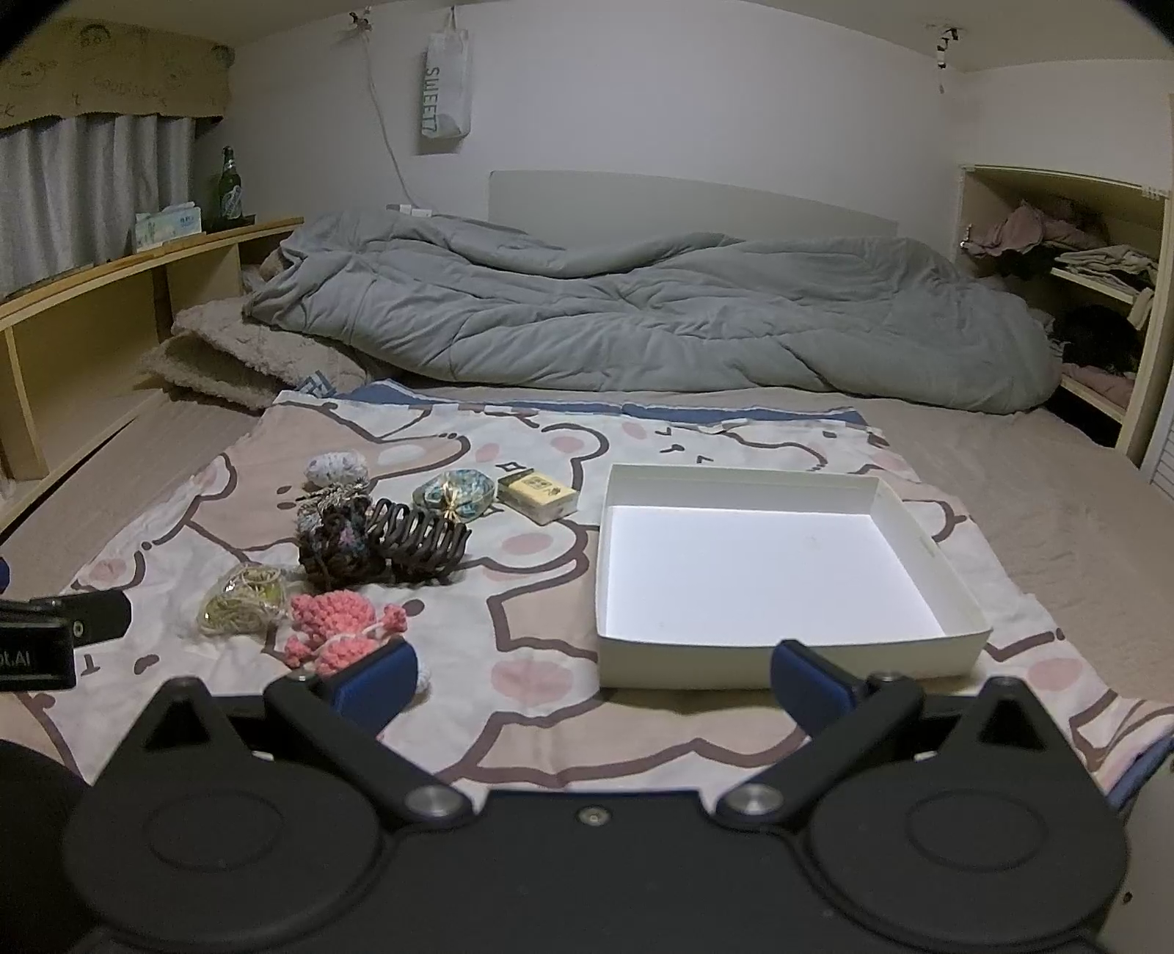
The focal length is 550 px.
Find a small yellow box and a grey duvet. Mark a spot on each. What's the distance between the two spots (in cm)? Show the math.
Small yellow box: at (536, 494), depth ≈ 55.9 cm
Grey duvet: at (446, 299), depth ≈ 93.7 cm
Difference across the image ≈ 43.4 cm
Depth difference = 93.7 - 55.9 = 37.8 cm
Total distance = sqrt(difference across the image^2 + depth difference^2) = sqrt(43.4^2 + 37.8^2) = 57.6 cm
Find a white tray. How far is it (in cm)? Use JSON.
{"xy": [719, 564], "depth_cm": 50.1}
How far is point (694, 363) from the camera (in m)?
0.951
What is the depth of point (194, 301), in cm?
100.8
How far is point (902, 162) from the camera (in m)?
1.172
